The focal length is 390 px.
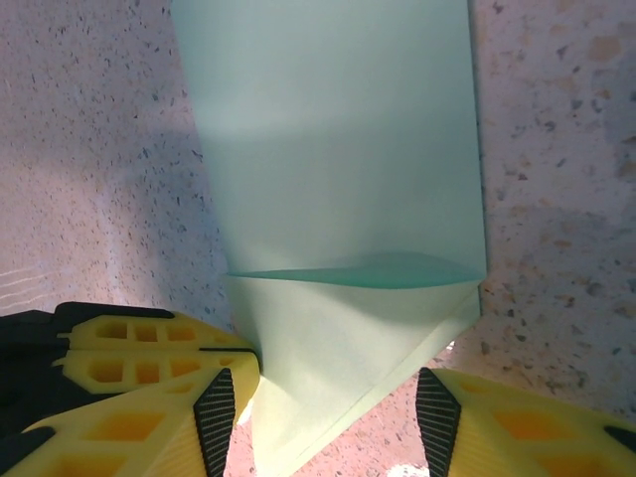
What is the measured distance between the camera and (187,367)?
0.421 ft

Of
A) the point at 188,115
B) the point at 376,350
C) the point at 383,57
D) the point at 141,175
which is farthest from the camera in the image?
the point at 141,175

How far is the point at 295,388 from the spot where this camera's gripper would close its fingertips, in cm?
5.2

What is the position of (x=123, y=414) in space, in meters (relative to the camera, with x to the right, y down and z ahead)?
(-0.035, 0.031, 0.069)

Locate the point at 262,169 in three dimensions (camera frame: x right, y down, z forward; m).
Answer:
(-0.018, -0.024, 0.125)

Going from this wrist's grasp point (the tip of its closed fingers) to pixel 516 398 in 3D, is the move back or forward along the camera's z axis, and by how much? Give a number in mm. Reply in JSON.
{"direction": "back", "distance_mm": 22}

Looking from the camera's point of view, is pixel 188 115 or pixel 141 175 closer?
pixel 188 115

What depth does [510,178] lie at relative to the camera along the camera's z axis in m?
0.079

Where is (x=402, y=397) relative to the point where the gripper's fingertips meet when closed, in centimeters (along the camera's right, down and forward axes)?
(2.2, 0.9, 1.8)

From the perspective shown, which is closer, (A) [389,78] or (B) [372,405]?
(A) [389,78]

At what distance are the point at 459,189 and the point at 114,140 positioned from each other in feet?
0.559

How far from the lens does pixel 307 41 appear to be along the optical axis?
0.103 metres

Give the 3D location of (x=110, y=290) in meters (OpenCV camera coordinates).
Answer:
(-0.129, 0.030, 0.240)

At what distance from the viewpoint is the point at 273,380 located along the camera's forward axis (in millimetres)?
148

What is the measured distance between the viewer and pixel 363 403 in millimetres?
121

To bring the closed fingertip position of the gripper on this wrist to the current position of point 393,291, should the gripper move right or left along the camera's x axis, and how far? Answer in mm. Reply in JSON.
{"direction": "right", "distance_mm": 18}

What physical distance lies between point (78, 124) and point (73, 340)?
0.143 meters

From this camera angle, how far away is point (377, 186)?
0.100m

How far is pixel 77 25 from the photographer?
7.29 inches

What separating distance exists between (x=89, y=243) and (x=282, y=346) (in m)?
0.172

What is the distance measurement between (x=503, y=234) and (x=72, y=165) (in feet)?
0.802

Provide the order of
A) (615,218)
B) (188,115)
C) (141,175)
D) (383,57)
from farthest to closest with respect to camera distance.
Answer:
1. (141,175)
2. (188,115)
3. (383,57)
4. (615,218)

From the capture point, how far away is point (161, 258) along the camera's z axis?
18.5cm

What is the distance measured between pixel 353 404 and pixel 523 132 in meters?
0.093

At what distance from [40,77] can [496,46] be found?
0.264m

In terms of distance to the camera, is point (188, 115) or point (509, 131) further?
point (188, 115)

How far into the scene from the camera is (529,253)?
0.080 meters
